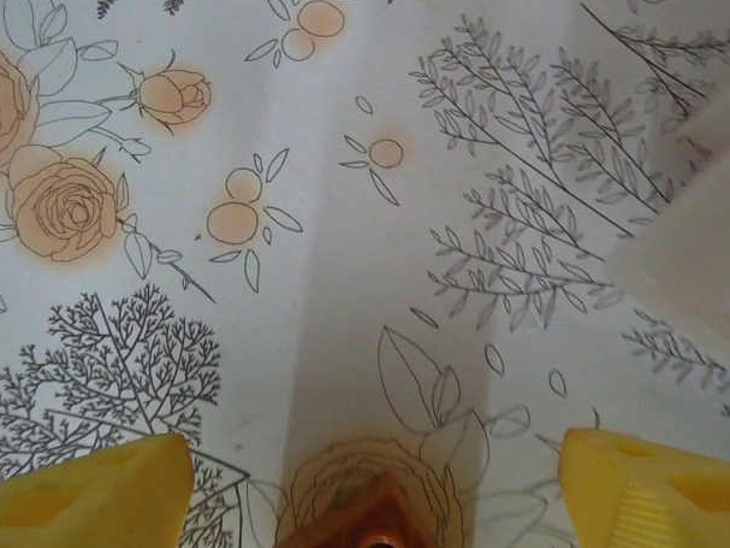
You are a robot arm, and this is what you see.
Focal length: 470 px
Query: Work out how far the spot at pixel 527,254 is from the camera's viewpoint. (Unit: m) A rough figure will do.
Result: 0.11 metres.
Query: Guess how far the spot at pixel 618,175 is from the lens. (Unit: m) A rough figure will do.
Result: 0.12 metres.
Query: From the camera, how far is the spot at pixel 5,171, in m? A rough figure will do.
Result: 0.12 metres.
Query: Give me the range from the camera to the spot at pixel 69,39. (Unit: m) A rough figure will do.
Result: 0.13 metres.
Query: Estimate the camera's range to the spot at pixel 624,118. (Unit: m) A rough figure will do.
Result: 0.12 metres.
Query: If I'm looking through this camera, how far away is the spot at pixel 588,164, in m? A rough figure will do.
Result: 0.12 metres.
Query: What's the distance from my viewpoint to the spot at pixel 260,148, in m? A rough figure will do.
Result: 0.12 metres.
